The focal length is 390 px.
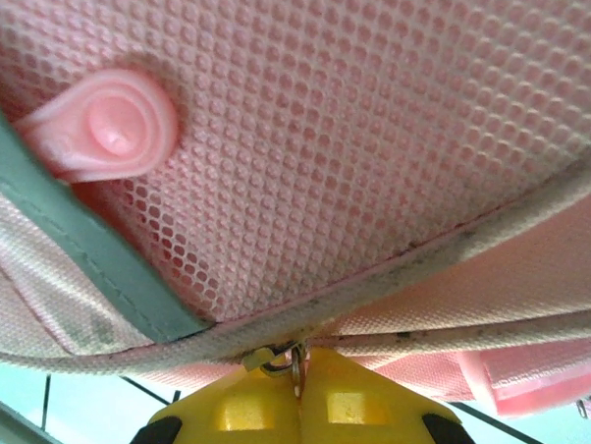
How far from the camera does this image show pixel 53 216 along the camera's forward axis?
69 millimetres

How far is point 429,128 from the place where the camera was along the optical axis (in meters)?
0.064

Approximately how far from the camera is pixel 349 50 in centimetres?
6.1

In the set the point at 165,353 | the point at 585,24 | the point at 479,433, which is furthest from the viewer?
the point at 479,433

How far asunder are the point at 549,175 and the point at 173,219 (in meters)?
0.065

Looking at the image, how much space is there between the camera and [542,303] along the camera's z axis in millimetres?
74

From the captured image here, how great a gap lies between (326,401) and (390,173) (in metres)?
0.042

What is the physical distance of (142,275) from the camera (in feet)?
0.244

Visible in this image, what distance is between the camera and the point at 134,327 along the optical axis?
7.7 centimetres

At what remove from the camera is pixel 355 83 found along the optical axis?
0.062 meters

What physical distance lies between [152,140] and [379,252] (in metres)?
0.044

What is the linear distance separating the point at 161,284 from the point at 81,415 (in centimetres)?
26.9

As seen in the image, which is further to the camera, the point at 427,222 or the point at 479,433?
the point at 479,433

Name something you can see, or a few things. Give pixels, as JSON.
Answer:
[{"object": "small metal zipper ring", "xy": [293, 361]}]

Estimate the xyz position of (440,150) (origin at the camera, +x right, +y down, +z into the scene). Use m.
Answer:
(0.024, -0.012, 0.065)

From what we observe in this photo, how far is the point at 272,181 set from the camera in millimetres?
67

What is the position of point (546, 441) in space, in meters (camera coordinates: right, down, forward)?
(0.112, 0.098, 0.171)
